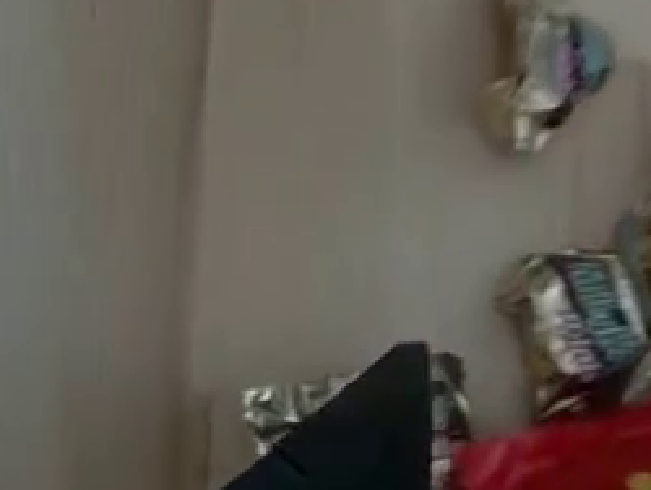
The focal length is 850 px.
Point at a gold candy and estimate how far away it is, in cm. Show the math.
Pixel: (566, 301)
Edges: (521, 346), (636, 305)
Apparent size = √((636 - 521)² + (346 - 305)²) = 122 px
Real size ≈ 2.9 cm
Distance from the camera = focal length · real size / apparent size = 850 · 2.9 / 122 = 20.2 cm
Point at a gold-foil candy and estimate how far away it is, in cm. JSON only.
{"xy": [561, 50], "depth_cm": 20.3}
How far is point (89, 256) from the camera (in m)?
0.169
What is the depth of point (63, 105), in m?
0.173
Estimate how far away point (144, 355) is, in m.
0.169
